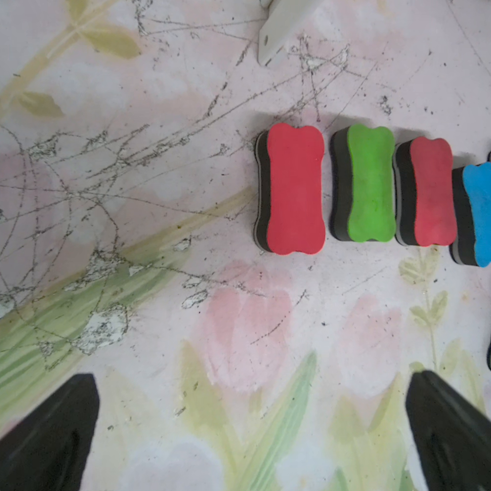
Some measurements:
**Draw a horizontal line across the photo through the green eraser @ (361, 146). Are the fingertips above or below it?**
below

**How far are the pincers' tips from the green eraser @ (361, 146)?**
~0.158m

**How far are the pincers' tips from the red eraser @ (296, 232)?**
~0.105m

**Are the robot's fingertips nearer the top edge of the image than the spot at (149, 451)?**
yes

